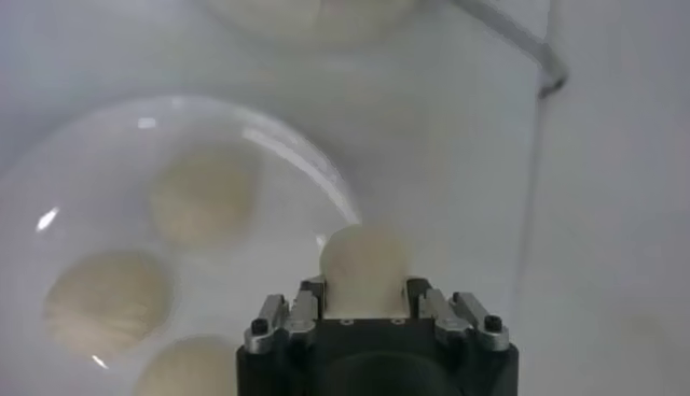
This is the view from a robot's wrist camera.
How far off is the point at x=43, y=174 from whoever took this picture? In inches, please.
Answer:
~10.8 inches
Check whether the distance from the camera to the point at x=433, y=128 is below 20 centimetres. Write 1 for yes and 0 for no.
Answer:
0
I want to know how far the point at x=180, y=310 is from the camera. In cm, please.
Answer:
~31.5 centimetres
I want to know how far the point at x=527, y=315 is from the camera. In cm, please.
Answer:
~42.6 centimetres
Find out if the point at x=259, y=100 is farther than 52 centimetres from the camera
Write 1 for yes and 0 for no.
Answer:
0
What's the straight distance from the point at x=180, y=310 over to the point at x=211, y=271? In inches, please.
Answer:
~1.7 inches
